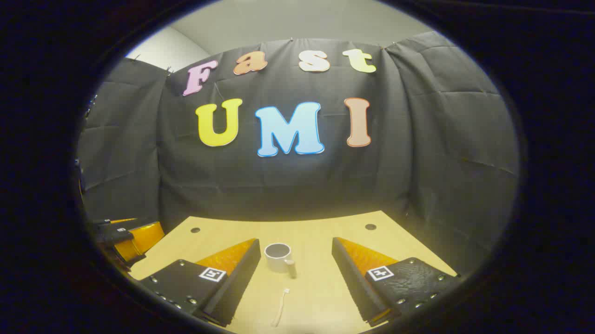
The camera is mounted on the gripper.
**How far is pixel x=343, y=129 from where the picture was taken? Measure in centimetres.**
77.9 cm

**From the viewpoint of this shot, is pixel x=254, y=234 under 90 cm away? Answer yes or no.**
Yes

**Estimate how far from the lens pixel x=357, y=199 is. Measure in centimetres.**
84.2 cm

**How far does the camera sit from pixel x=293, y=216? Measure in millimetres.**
869 mm

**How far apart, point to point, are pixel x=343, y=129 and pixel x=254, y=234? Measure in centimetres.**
76.3 cm

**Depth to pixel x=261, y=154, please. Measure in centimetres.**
82.5 cm

